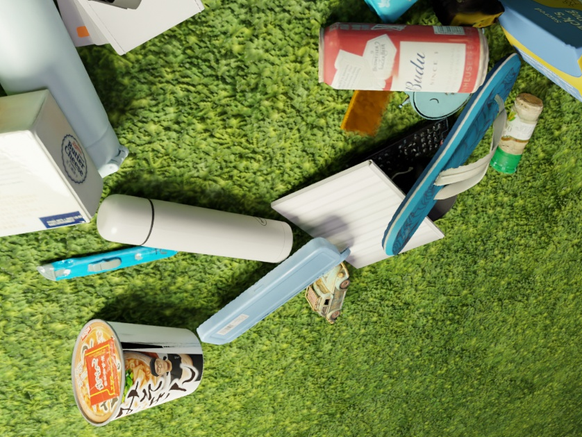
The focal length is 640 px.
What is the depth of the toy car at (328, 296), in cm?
91.3
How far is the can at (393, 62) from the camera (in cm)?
65.4
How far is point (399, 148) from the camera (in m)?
0.801
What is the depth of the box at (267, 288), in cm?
83.8
